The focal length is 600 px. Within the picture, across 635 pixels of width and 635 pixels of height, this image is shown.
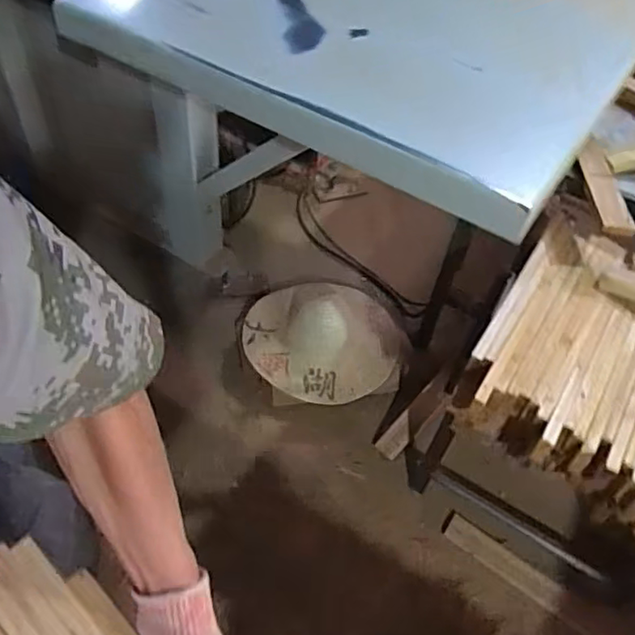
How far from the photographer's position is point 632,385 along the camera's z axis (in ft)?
3.20

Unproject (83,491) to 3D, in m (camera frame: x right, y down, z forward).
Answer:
(-0.188, 0.139, 0.480)

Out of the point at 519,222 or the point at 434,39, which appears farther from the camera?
the point at 434,39

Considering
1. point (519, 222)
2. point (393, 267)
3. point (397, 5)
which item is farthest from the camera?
point (393, 267)

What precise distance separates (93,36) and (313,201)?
1186 millimetres

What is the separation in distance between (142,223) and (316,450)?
805 millimetres

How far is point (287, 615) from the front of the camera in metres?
1.27

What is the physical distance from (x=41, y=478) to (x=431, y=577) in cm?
90.9

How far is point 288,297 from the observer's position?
1.71m

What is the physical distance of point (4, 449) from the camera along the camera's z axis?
0.67 meters

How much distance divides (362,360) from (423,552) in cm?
49.5

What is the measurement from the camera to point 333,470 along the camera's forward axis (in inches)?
58.52

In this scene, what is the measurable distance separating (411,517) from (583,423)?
613 millimetres

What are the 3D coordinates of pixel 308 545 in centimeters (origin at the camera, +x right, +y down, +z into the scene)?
(-2.0, 52.3, 137.3)

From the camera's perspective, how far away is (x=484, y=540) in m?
1.39

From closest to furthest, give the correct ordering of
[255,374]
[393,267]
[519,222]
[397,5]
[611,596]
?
1. [519,222]
2. [397,5]
3. [611,596]
4. [255,374]
5. [393,267]

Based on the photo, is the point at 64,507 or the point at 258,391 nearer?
the point at 64,507

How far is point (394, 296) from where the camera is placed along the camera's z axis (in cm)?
184.0

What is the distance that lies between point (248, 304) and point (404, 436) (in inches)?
24.05

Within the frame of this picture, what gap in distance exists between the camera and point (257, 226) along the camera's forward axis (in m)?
2.03

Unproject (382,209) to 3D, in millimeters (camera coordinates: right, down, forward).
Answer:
(229, -380, 2101)

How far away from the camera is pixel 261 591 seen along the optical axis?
1.30m

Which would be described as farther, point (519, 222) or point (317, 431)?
point (317, 431)
